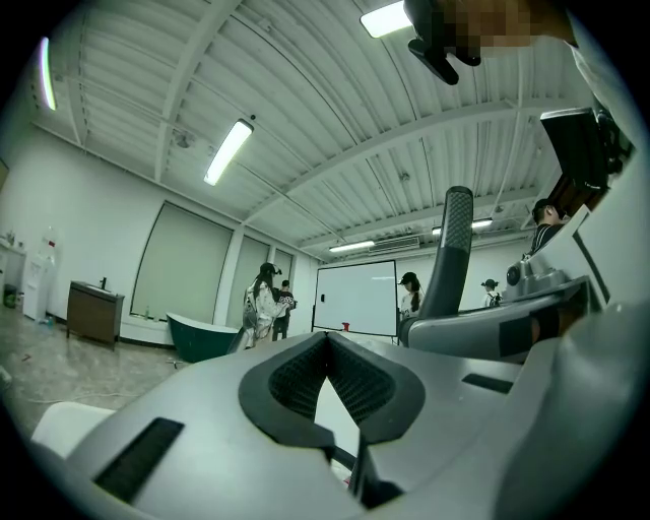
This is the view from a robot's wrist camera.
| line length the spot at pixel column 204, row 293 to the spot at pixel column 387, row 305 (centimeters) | 389 |
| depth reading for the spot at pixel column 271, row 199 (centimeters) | 305 |
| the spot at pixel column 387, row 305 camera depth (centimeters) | 228 |
